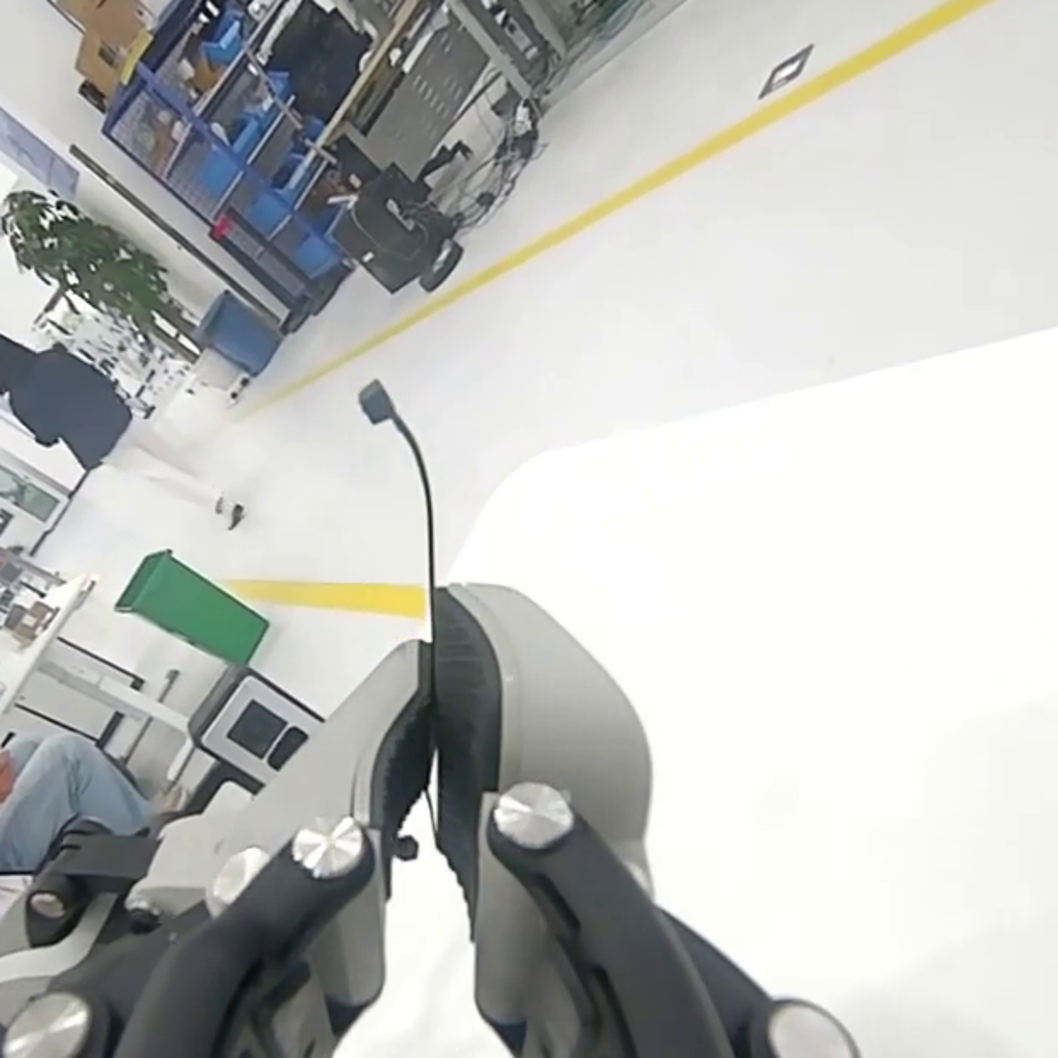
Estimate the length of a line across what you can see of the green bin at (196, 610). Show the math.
Real span: about 48.9 cm
Opposite edges: (133, 575), (261, 642)
Apparent span = sqrt((261 - 133)^2 + (642 - 575)^2) = 144 px
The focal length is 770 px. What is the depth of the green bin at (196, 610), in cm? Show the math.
Distance = focal length * real span / apparent span = 770 * 48.9 / 144 = 261.5 cm
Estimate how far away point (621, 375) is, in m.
1.914
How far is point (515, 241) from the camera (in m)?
3.015
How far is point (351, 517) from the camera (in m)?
2.767
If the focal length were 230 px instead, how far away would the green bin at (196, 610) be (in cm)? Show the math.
Distance = focal length * real span / apparent span = 230 * 48.9 / 144 = 78.1 cm
